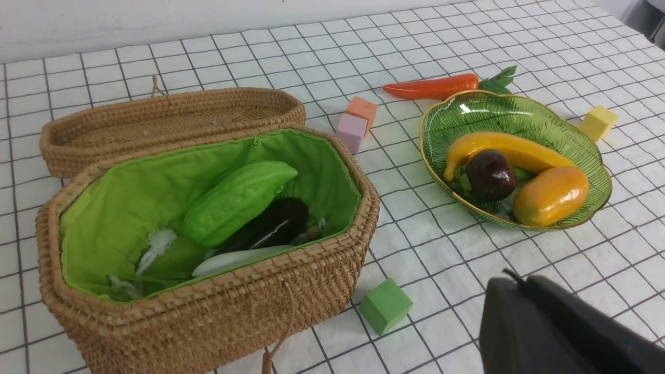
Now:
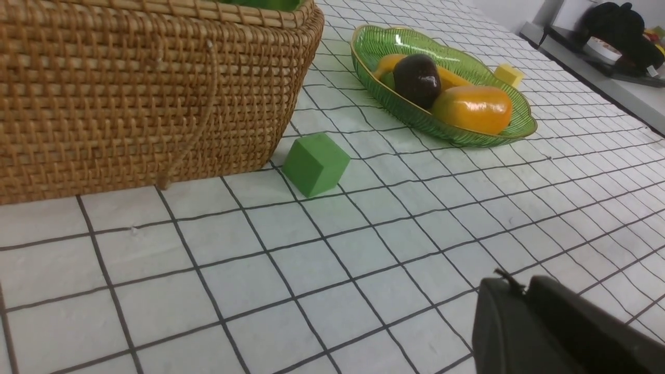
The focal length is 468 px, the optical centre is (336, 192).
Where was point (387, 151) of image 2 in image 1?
[455, 261]
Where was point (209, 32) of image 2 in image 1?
[284, 277]
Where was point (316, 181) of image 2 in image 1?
[384, 328]
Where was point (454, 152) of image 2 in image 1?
[525, 247]
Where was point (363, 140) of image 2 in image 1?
[433, 252]
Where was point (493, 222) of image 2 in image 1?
hidden
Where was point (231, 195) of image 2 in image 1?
[319, 346]
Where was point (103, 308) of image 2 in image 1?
out of view
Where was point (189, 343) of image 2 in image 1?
out of view
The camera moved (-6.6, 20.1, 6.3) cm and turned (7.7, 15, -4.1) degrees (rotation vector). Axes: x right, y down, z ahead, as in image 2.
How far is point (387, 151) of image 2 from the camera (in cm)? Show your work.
In image 1: (455, 261)
Lens distortion: small
Without the rotation = (455, 261) rotated by (-7.7, -15, 4.1) degrees = (324, 328)
Parallax in y = 328 − 151 = 177 px
Pixels from centre = 328 − 192 = 136 px
Depth = (focal length × move down − pixels from centre × move ahead) / parallax = (468 × 20.1 − 136 × 6.3) / 177 = (9406.8 − 856.8) / 177 = 8550 / 177 = 48.3 cm
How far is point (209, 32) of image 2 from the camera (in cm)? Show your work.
In image 1: (284, 277)
Lens distortion: small
Without the rotation = (284, 277) rotated by (-7.7, -15, 4.1) degrees = (139, 344)
Parallax in y = 344 − 32 = 312 px
Pixels from centre = 344 − 192 = 152 px
Depth = (focal length × move down − pixels from centre × move ahead) / parallax = (468 × 20.1 − 152 × 6.3) / 312 = (9406.8 − 957.6) / 312 = 8449.2 / 312 = 27.1 cm
